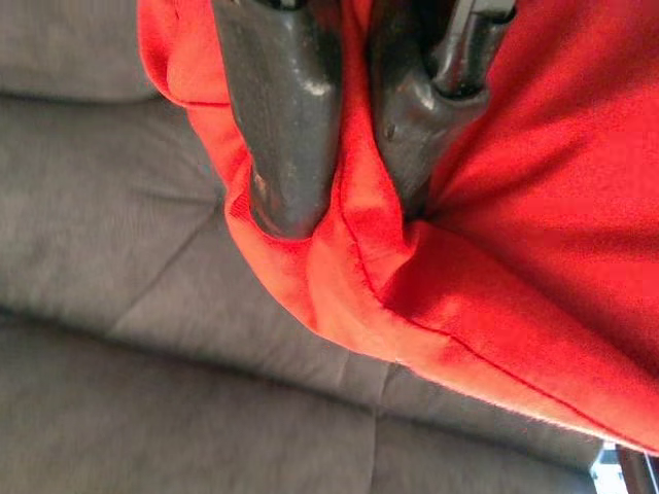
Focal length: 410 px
Work out whether the spot at pixel (363,15) or the spot at pixel (227,360) is the more distant one.
(A) the spot at pixel (227,360) (B) the spot at pixel (363,15)
A
I need to know: is the spot at pixel (288,191) nearer the camera than the spot at pixel (131,407) is?
(A) No (B) Yes
B
Is the spot at pixel (574,361) in excess of 16 centimeters from the lens?
(A) No (B) Yes
A
How much distance lies between the spot at pixel (288,191) and the spot at pixel (574,361), point to point?
(A) 5.8 centimeters (B) 3.6 centimeters
A
